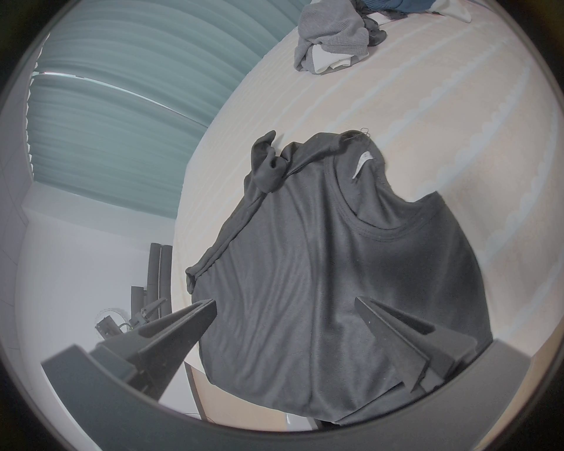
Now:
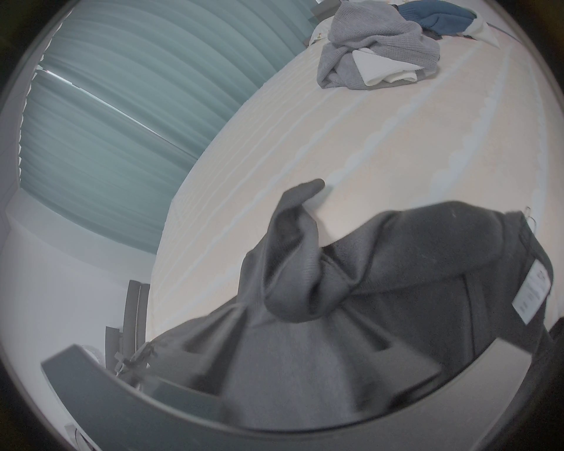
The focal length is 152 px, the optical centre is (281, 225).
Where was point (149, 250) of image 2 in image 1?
[168, 215]
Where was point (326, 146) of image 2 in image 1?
[288, 116]
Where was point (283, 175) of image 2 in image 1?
hidden
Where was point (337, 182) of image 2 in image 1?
[288, 135]
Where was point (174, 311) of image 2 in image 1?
[198, 235]
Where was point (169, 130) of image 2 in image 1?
[180, 103]
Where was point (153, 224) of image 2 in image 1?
[170, 190]
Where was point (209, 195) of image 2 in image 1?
[222, 153]
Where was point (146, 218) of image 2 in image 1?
[163, 185]
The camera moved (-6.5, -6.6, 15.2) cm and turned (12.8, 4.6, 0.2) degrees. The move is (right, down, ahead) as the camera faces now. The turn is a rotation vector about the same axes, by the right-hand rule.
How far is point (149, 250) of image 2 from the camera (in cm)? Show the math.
Same point in image 1: (168, 215)
Lens distortion: too large to triangulate
Depth by eye ≈ 174.2 cm
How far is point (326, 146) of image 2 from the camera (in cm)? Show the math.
Same point in image 1: (288, 116)
Lens distortion: too large to triangulate
Depth by eye ≈ 16.6 cm
